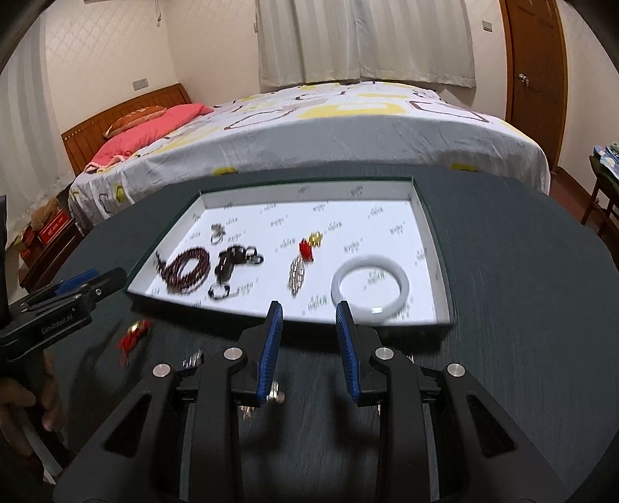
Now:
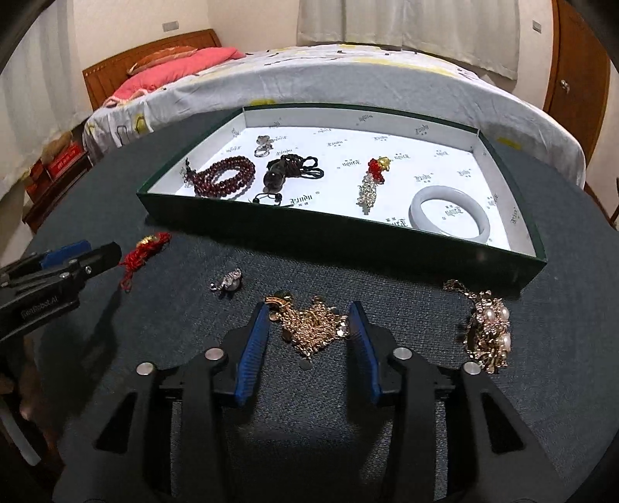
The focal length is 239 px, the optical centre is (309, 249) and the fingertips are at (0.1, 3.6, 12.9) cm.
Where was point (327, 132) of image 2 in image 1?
[272, 209]
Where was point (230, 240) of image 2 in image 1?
[194, 327]
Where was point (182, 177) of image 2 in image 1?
[155, 268]
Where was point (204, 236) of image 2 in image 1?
[176, 324]
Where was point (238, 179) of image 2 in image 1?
[197, 271]
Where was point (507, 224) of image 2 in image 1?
[433, 278]
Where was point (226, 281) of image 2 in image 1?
[191, 362]
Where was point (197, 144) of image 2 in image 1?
[166, 234]
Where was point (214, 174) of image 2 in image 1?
[179, 266]
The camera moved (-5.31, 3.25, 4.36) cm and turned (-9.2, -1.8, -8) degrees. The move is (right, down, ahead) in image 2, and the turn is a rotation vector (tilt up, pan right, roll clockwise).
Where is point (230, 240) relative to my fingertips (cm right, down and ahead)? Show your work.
Match in image 1: (194, 327)
Lens distortion: too large to triangulate
Estimated depth: about 17.0 cm
Right of the camera: about -5.8 cm
Down from the camera: about -0.7 cm
From the fingertips = (right, down, depth) - fingertips = (-5.8, -0.7, 17.0) - (0.1, 3.6, 12.9) = (-5.9, -4.3, 4.1) cm
Between the fingers? no
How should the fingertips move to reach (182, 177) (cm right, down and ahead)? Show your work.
Match in image 1: (155, 268)
Lens distortion: too large to triangulate
Estimated depth: about 22.5 cm
Right of the camera: about -13.8 cm
Down from the camera: about -7.9 cm
From the fingertips = (right, down, depth) - fingertips = (-13.8, -7.9, 22.5) - (0.1, 3.6, 12.9) = (-13.9, -11.5, 9.6) cm
Between the fingers? no
